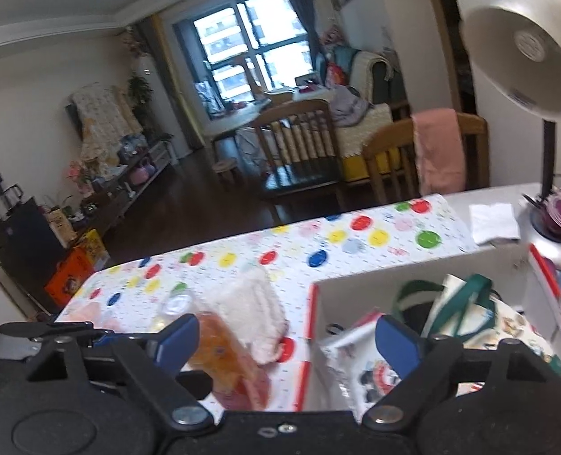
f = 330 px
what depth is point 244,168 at 331.0cm
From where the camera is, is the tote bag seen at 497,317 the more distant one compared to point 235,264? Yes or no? no
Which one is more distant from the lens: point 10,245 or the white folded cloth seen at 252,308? point 10,245
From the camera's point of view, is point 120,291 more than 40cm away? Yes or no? yes
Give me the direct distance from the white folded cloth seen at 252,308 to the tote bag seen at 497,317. 36.7cm
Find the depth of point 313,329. 32.7cm
